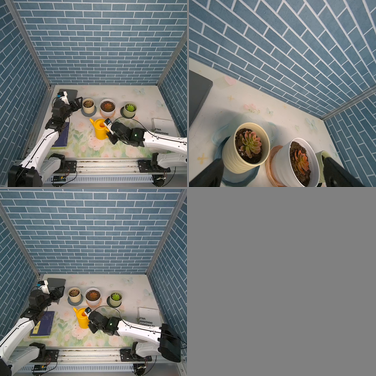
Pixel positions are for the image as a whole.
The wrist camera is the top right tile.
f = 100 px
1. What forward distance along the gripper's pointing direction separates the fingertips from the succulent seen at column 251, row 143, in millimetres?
around 128mm
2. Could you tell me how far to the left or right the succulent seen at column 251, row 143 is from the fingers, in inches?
left 2.3in
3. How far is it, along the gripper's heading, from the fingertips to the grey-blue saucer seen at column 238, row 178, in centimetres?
around 10.4cm
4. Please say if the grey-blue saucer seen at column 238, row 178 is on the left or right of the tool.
left
